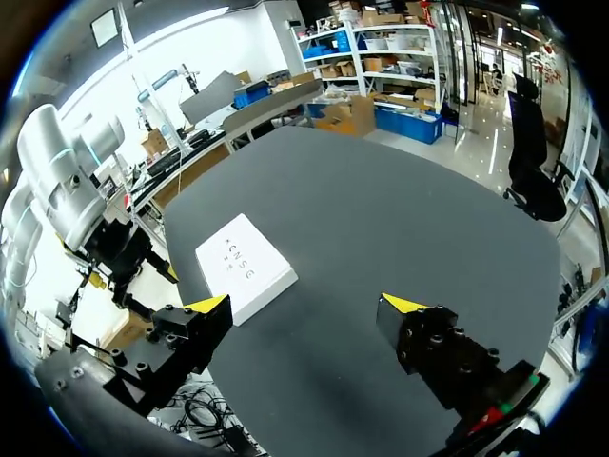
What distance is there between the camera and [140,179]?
1275 millimetres

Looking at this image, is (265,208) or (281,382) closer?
(281,382)

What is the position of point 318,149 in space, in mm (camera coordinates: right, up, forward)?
(37, 260, 623)

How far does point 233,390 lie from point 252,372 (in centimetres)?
5.0

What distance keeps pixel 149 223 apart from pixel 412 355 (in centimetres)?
303.4

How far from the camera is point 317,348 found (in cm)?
25.1

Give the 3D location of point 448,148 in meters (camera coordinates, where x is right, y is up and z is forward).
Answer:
(1.574, 0.900, 1.686)

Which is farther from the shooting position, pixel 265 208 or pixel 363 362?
pixel 265 208

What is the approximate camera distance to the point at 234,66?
7.692 feet

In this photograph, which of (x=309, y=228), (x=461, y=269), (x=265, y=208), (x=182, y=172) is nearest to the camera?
(x=461, y=269)

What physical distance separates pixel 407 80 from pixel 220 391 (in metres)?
3.52

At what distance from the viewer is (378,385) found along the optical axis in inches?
7.61

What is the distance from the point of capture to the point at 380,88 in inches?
96.96

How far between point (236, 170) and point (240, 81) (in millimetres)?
2947

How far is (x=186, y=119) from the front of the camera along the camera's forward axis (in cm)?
234.7

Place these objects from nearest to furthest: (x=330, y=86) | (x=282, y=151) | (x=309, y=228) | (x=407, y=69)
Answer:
(x=309, y=228) → (x=282, y=151) → (x=407, y=69) → (x=330, y=86)

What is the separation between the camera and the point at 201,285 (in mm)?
375

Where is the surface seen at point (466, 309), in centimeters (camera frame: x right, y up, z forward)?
(24.4, -12.3, 21.5)

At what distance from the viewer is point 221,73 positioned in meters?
2.29

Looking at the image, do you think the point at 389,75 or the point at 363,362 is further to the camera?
the point at 389,75

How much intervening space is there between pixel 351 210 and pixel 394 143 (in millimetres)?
2009

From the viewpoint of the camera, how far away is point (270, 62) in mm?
2586

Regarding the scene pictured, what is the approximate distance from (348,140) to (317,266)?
478mm
